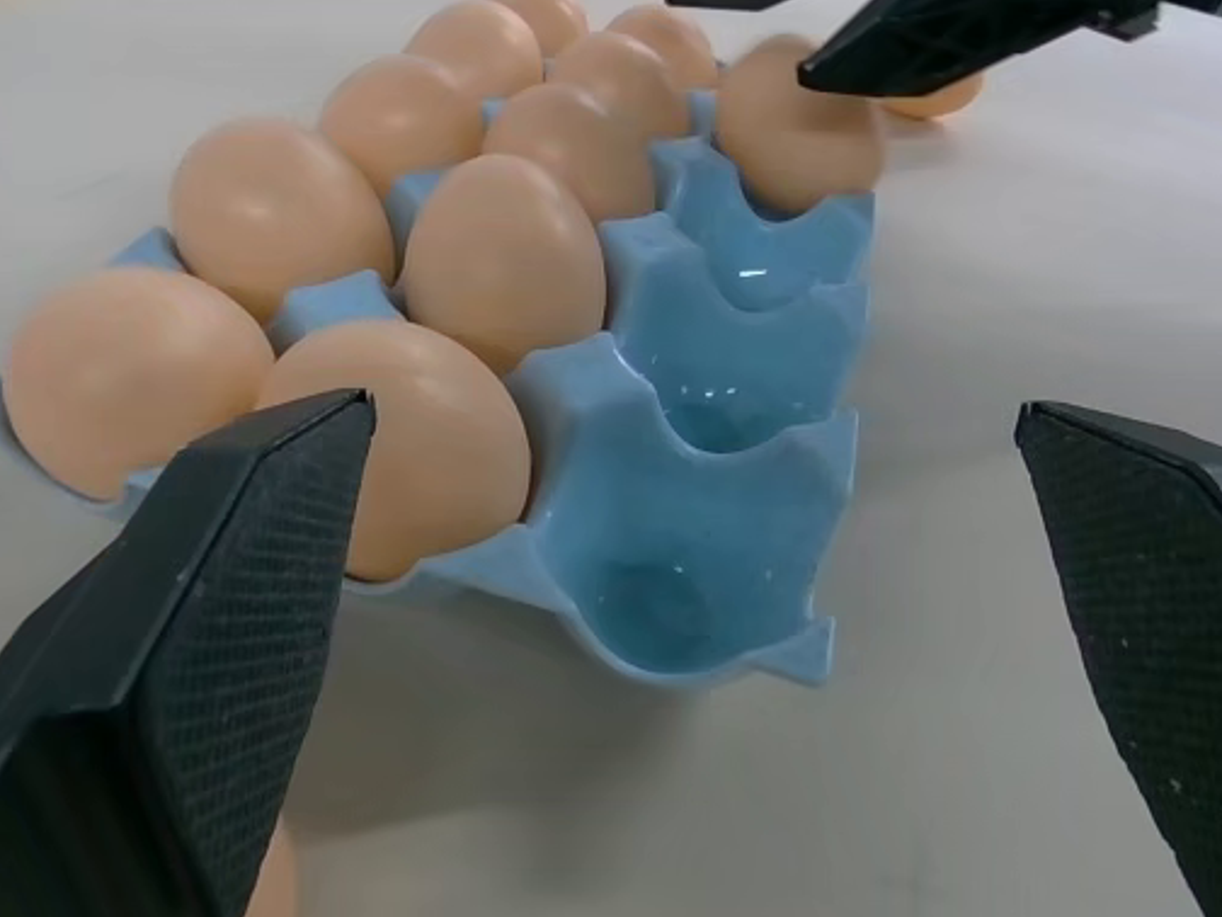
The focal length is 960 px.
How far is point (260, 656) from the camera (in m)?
0.073
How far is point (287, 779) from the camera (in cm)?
7.9
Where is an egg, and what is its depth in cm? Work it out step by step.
Location: (801, 124)
Opposite edges: (748, 51), (846, 192)
Span in pixels = √((846 - 748)² + (192 - 51)²) = 172 px
Actual span ≈ 4.7 cm
Depth = focal length × actual span / span in pixels = 960 × 4.7 / 172 = 26.2 cm
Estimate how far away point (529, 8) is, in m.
0.285
